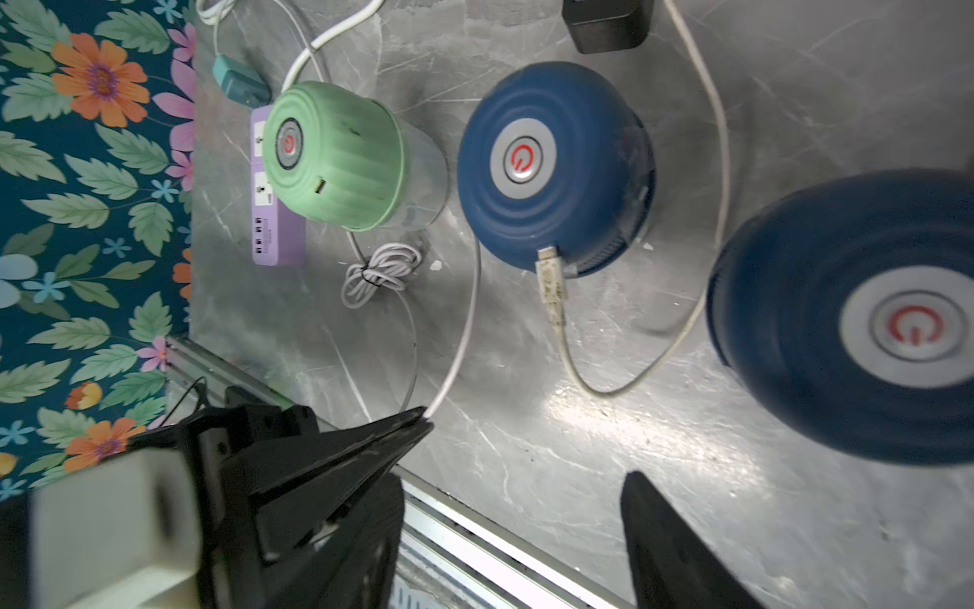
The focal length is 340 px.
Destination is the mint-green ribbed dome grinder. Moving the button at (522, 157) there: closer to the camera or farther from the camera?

farther

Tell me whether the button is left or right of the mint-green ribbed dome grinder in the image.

right

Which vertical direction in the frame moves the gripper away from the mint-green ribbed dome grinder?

down

